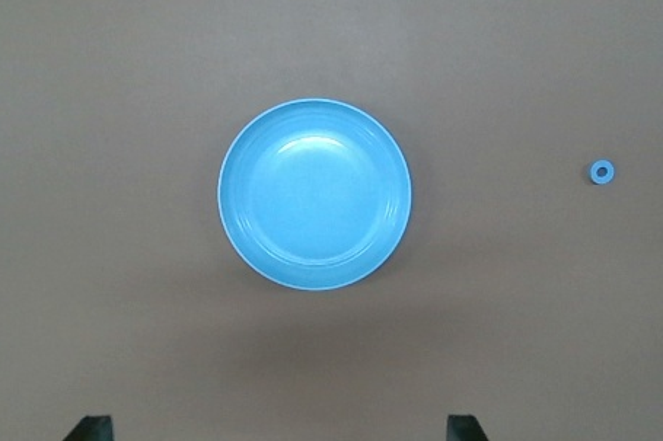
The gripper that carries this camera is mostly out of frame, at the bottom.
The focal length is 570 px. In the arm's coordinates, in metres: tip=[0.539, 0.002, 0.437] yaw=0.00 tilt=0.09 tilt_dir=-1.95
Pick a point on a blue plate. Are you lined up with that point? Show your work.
Blue plate: at (315, 179)
Spot straight below the gripper: (322, 201)
Error right in the image ≈ -0.007 m
Error up in the image ≈ 0.023 m
Image right, in the arm's axes = (cos(yaw), sin(yaw)) = (cos(0.00), sin(0.00)) = (1.000, 0.000)
Image up, in the arm's axes = (-sin(yaw), cos(yaw)) = (0.000, 1.000)
Move = error right × image right + error up × image up = -0.007 × (1.000, 0.000) + 0.023 × (0.000, 1.000) = (-0.007, 0.023) m
Goal = tip + move = (0.539, 0.002) + (-0.007, 0.023) = (0.532, 0.025) m
Length of the move = √((-0.007)² + 0.023²) = 0.024 m
Lined up (within 0.02 m)? 0.024 ≥ 0.02, so no
